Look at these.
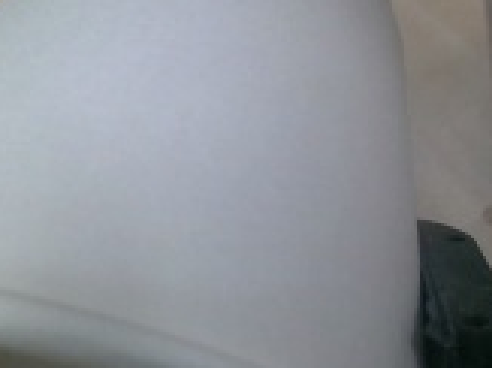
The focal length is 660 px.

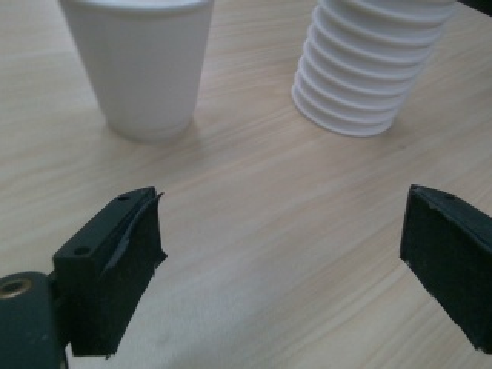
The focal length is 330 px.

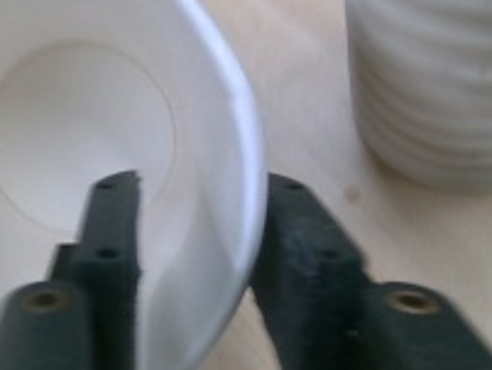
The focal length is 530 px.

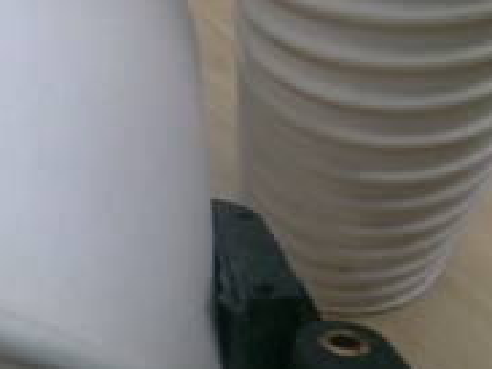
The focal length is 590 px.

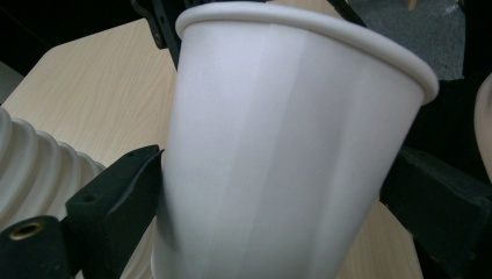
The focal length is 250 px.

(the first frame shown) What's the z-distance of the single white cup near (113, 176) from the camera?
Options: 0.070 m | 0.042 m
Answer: 0.070 m
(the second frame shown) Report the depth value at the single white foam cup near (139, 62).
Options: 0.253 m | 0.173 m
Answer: 0.173 m
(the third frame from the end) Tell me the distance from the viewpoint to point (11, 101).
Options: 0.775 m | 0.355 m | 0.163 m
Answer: 0.163 m
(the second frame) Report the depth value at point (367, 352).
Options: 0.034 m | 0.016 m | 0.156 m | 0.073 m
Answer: 0.156 m
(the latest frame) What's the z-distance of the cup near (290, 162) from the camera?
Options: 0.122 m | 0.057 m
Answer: 0.057 m
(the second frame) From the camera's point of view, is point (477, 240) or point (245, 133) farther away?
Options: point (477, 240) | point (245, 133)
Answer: point (245, 133)
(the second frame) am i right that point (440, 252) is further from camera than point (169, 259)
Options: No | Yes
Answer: No
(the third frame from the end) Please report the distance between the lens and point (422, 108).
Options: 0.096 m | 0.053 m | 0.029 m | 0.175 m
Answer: 0.175 m
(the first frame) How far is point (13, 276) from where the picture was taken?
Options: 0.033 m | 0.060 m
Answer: 0.060 m
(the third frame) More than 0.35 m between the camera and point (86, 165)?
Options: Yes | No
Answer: No
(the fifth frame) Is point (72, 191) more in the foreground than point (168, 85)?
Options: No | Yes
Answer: Yes
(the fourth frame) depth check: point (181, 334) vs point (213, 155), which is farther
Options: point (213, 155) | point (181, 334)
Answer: point (213, 155)
